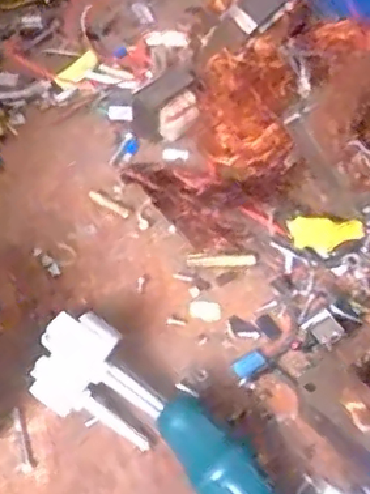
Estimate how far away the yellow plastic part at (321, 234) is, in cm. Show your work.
Endpoints: (286, 228), (365, 233)
Physical size ≈ 4.8 cm
Size in the image = √((365 − 286)² + (233 − 228)²) = 79 px
Focal length ≈ 750 px
Distance from the camera = focal length × physical size ÷ size in the image = 750 × 4.8 ÷ 79 = 45.6 cm
